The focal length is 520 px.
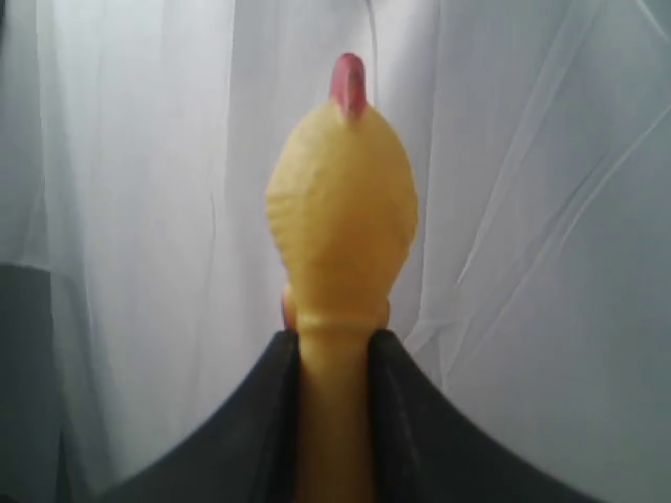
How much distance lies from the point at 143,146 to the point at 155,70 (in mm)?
99

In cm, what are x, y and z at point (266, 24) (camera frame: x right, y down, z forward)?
(-7.7, -23.4, 59.5)

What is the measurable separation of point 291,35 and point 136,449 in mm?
563

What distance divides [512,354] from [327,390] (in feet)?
1.318

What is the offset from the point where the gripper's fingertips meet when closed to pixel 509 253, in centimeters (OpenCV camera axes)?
(15.7, -1.0, 34.2)

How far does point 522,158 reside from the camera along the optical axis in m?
0.458

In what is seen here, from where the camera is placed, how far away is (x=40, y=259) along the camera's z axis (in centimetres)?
80.3

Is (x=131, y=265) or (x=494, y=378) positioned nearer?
(x=494, y=378)

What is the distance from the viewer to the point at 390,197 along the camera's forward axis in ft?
0.349

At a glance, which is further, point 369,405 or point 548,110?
point 548,110

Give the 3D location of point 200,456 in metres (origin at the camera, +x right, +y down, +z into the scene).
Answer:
(-0.018, 0.031, 0.070)

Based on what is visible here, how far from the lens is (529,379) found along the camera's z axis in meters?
0.453

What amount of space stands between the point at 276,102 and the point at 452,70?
0.201m

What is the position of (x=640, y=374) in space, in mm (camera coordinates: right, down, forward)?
(244, 116, 415)

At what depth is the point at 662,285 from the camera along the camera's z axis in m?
0.409

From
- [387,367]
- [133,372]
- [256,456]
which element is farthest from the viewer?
[133,372]

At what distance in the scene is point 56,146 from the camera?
0.768 meters

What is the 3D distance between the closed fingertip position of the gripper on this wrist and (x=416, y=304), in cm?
39.1

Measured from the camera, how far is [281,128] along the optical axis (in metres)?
0.581

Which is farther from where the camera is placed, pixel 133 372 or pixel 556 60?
pixel 133 372

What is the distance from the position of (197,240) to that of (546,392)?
41.7 cm

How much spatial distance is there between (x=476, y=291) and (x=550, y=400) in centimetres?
10.9

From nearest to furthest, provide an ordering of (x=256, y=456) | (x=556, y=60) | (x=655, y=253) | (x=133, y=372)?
(x=256, y=456), (x=655, y=253), (x=556, y=60), (x=133, y=372)

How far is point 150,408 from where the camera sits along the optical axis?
2.217 feet

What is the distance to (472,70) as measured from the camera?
481mm

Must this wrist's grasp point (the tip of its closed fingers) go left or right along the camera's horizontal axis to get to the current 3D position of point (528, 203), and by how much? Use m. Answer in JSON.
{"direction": "right", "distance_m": 0.171}

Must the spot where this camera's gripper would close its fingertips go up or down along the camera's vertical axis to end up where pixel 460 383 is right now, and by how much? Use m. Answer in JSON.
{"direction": "down", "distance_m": 0.111}
